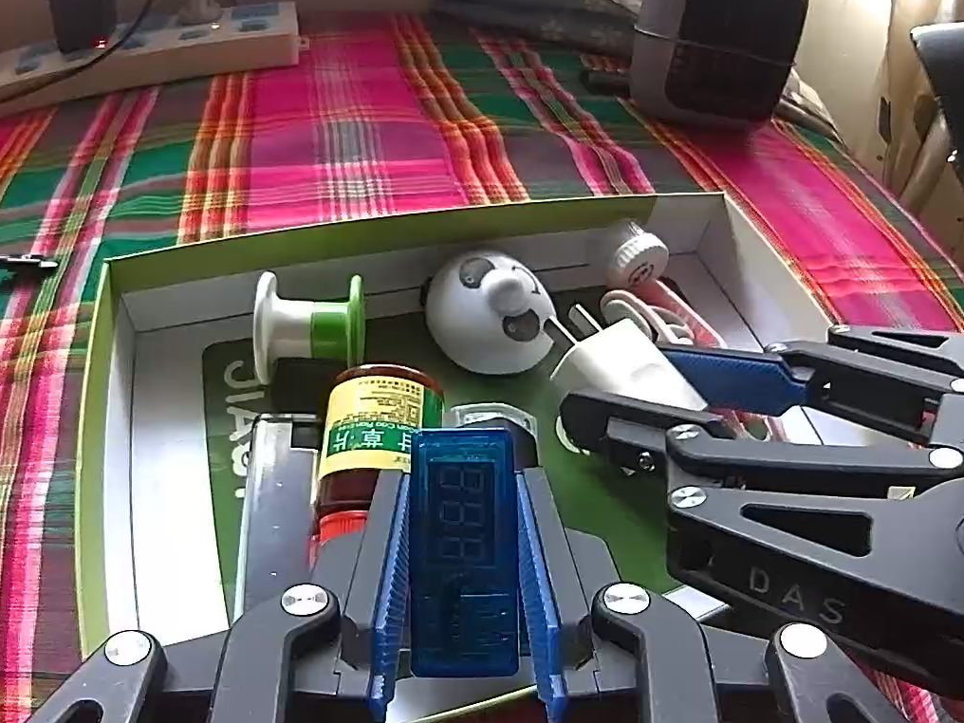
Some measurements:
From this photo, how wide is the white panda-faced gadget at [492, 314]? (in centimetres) 4.3
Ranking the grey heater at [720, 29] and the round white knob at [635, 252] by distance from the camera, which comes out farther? grey heater
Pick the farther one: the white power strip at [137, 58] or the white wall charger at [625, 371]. white power strip
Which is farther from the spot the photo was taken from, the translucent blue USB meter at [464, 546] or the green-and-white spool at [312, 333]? green-and-white spool
